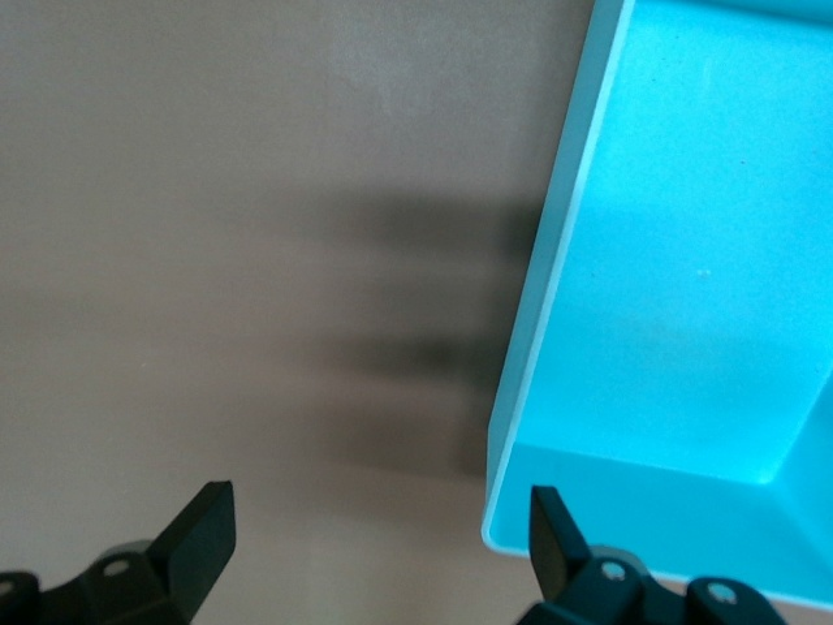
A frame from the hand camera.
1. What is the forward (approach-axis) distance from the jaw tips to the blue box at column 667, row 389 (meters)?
0.189 m
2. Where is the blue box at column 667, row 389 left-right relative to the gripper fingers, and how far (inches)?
7.4 in to the right
